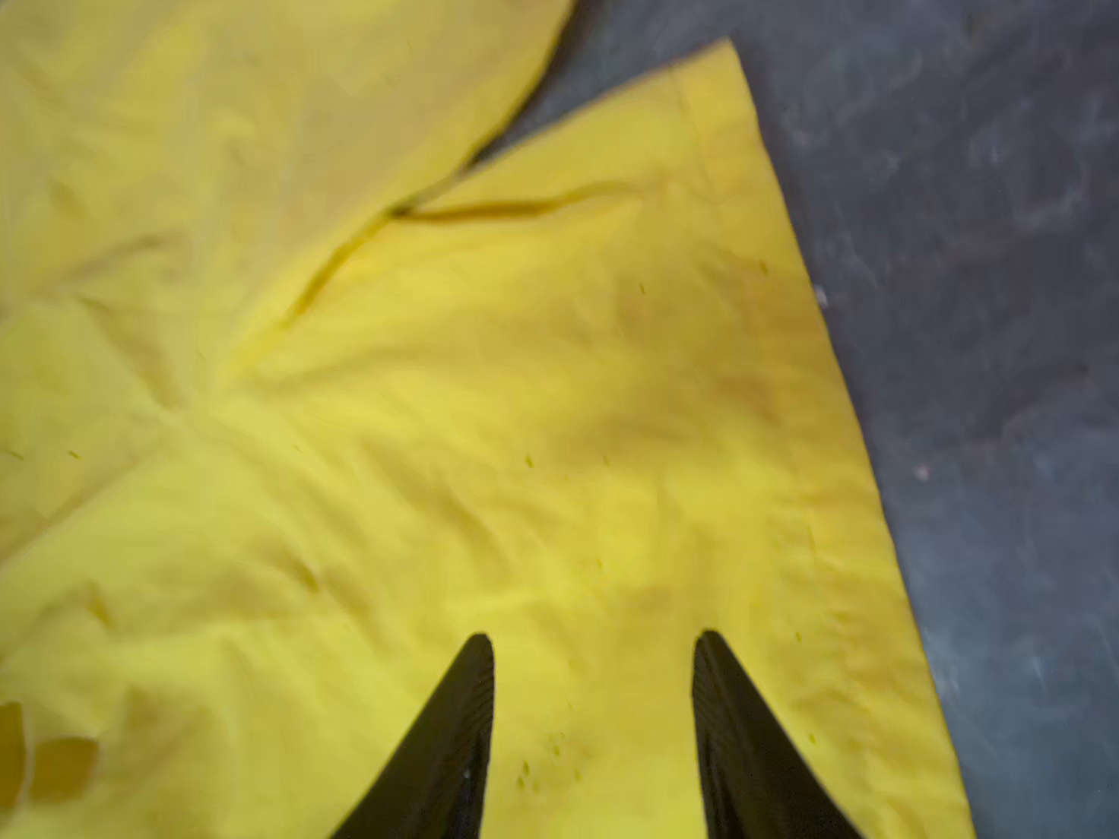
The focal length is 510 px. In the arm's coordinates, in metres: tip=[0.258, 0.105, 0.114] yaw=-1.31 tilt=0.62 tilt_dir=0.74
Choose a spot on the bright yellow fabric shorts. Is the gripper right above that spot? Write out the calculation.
Bright yellow fabric shorts: at (318, 403)
Going straight down, the gripper lands at: (666, 537)
Error right in the image ≈ -0.152 m
Error up in the image ≈ 0.048 m
Image right, in the arm's axes = (cos(yaw), sin(yaw)) = (cos(-1.31), sin(-1.31)) = (0.258, -0.966)
Image up, in the arm's axes = (-sin(yaw), cos(yaw)) = (0.966, 0.258)
Move = error right × image right + error up × image up = -0.152 × (0.258, -0.966) + 0.048 × (0.966, 0.258) = (0.007, 0.159) m
Goal = tip + move = (0.258, 0.105) + (0.007, 0.159) = (0.265, 0.264) m
Length of the move = √(0.007² + 0.159²) = 0.159 m
Lined up (within 0.02 m)? 0.159 ≥ 0.02, so no
